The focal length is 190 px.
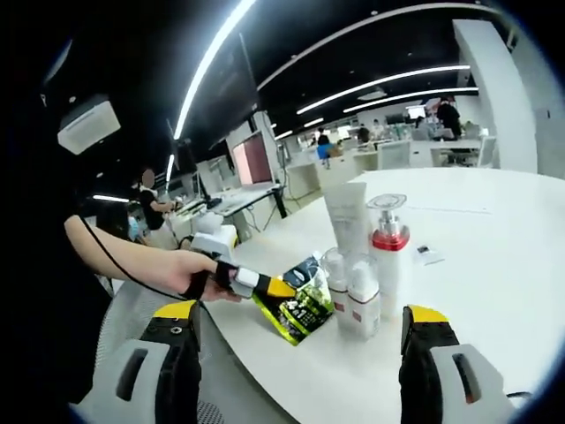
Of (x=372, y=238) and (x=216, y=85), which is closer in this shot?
(x=372, y=238)

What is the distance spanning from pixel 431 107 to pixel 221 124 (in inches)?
198.65

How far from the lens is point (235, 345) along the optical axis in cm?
23.8

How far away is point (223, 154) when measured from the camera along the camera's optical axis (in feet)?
14.57

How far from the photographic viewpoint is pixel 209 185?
14.961 ft

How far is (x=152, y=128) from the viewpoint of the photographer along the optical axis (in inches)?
98.49

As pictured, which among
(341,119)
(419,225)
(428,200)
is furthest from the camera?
(341,119)

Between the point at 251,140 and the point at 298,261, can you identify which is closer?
the point at 298,261

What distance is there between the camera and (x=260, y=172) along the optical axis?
778 millimetres

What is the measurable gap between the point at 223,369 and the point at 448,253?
438mm

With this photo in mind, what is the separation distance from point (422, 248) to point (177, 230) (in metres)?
1.84

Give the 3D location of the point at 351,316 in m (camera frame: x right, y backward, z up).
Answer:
(0.068, -0.190, -0.114)

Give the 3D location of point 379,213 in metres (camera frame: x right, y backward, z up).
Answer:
(0.086, -0.174, 0.007)

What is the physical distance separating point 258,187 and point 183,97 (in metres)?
2.85

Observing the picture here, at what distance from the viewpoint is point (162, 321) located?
0.228 ft

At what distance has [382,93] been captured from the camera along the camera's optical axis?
3.85 metres

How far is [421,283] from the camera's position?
23.8 cm
